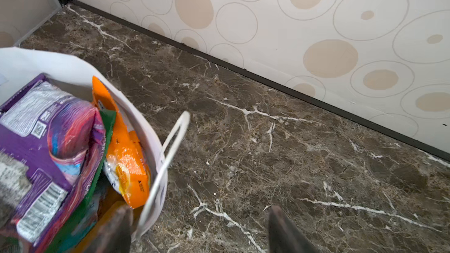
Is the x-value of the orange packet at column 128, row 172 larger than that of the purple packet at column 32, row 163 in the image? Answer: yes
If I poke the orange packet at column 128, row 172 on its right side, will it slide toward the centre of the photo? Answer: no
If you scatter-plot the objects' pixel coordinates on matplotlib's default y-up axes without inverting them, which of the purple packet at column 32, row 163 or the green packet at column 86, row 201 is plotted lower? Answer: the purple packet
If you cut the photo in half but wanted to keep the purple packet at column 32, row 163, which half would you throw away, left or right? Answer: right
